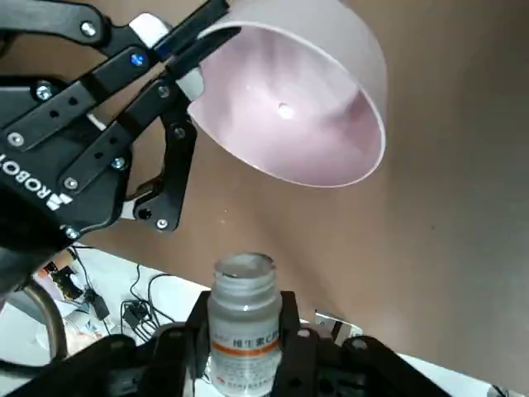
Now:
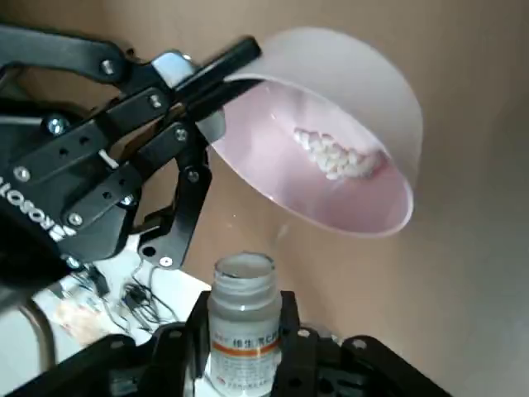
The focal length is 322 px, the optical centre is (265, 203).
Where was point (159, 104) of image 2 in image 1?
[141, 63]
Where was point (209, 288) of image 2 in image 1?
[209, 288]
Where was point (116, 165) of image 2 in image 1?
[104, 127]
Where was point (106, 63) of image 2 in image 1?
[86, 24]
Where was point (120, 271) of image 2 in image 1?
[117, 290]
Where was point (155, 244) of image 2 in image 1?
[150, 206]
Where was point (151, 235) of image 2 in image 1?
[145, 198]
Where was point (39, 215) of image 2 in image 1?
[35, 184]
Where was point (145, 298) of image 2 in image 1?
[145, 314]
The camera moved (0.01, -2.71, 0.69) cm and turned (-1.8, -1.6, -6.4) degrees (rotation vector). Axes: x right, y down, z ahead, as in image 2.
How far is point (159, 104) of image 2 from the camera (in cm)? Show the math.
In image 1: (141, 63)
Lens distortion: small
Corrected for the turn = (141, 63) rotated by (1.8, 1.6, 6.4) degrees = (166, 40)
Shift in y = 40 − 104 = -64 px
Pixels from centre = 40 − 203 = -163 px
Depth = (focal length × move down − pixels from centre × move ahead) / shift = (322 × (-2.71) − (-163) × 0.69) / (-64) = (-872.62 − (-112.47)) / (-64) = -760.15 / (-64) = 11.9 cm
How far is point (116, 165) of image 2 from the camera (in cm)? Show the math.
In image 1: (104, 127)
Lens distortion: small
Corrected for the turn = (104, 127) rotated by (1.8, 1.6, 6.4) degrees = (124, 100)
Shift in y = 100 − 165 = -65 px
Pixels from centre = 100 − 203 = -103 px
Depth = (focal length × move down − pixels from centre × move ahead) / shift = (322 × (-2.71) − (-103) × 0.69) / (-65) = (-872.62 − (-71.07)) / (-65) = -801.55 / (-65) = 12.3 cm
